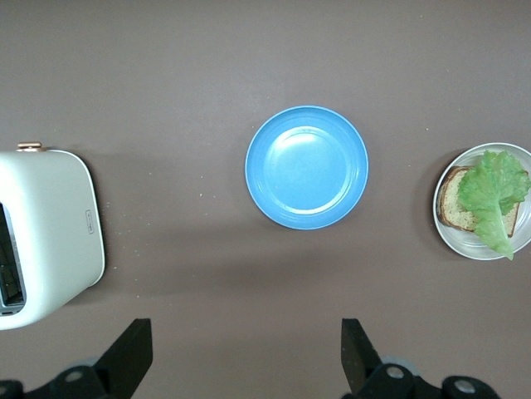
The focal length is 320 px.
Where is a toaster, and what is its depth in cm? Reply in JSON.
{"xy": [52, 253], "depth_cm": 41.2}
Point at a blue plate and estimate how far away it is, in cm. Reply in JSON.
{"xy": [307, 162], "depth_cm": 53.4}
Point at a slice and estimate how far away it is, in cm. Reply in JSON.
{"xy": [452, 215], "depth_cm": 53.6}
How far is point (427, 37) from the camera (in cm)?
51.9
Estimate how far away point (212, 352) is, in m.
0.586
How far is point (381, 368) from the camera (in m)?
0.107
